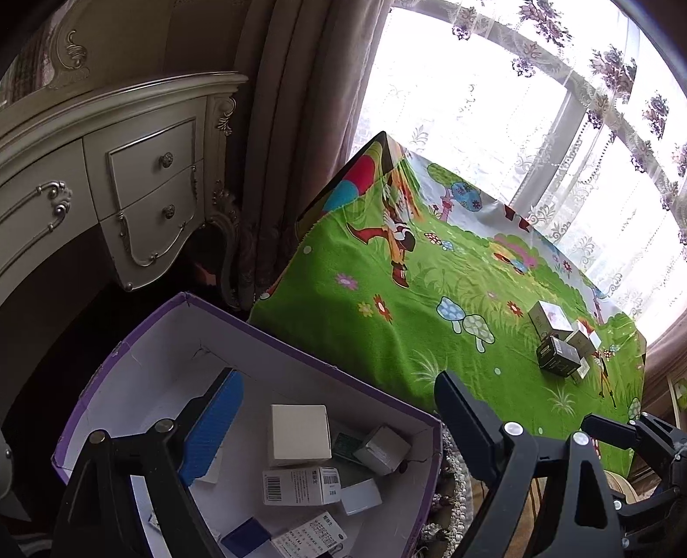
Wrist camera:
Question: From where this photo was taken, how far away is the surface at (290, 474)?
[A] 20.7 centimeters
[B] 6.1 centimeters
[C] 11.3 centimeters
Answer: A

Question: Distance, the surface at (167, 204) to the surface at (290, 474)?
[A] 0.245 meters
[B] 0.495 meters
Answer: B

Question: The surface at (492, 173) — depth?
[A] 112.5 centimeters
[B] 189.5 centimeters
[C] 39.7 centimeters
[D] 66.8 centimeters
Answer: D

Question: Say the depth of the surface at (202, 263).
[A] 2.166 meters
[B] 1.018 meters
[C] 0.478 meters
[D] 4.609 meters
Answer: B

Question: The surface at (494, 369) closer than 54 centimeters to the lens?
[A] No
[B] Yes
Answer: B

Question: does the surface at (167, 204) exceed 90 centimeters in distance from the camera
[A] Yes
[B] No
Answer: B

